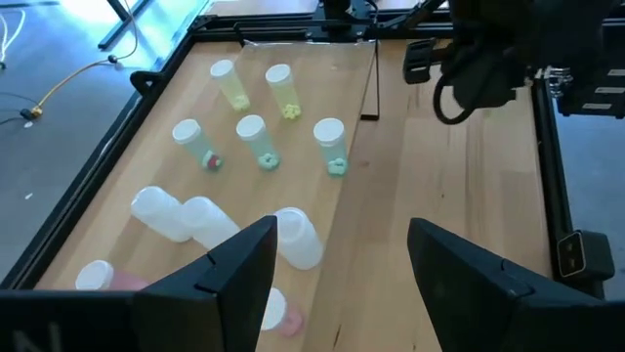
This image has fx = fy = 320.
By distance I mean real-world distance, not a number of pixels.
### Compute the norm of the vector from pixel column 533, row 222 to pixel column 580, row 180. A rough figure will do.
114 cm

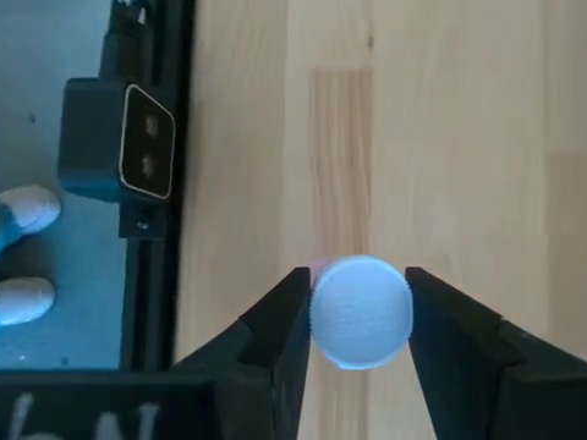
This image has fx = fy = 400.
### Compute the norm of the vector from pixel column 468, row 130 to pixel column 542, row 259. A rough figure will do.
8 cm

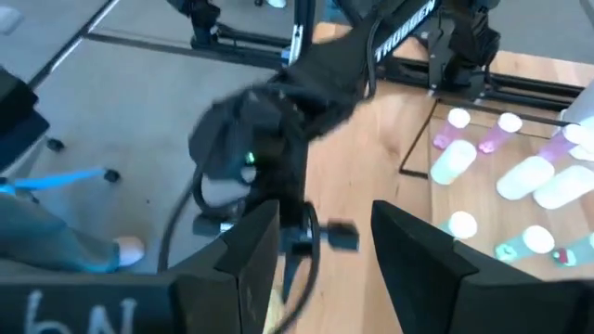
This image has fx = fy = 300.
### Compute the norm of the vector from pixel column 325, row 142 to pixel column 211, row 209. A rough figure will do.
34 cm

